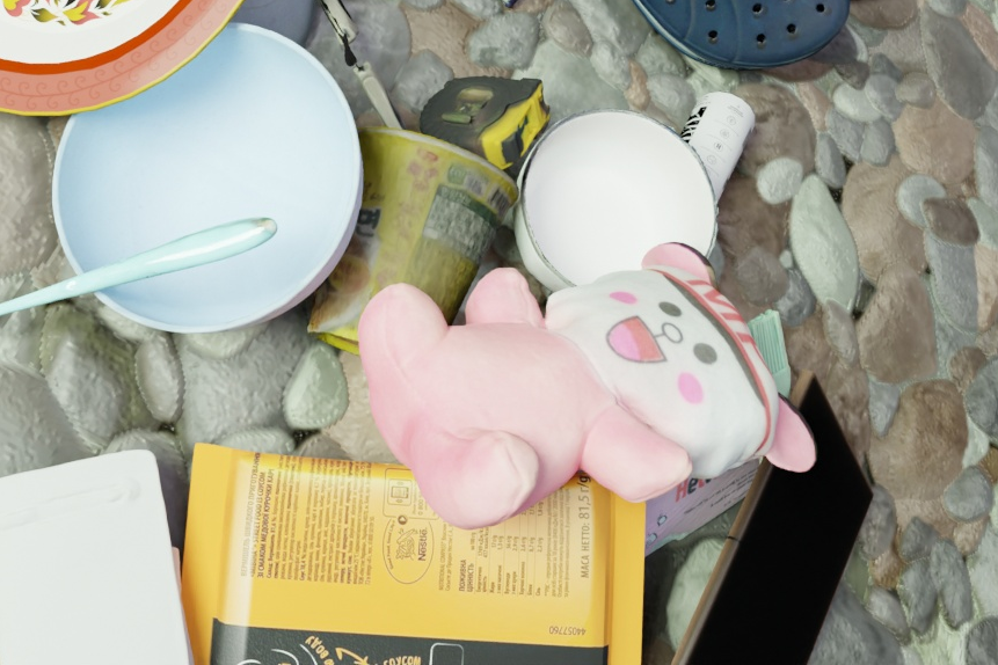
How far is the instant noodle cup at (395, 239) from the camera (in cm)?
55.9
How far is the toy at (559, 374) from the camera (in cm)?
50.5
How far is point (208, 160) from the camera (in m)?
0.485
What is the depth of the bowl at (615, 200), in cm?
61.7
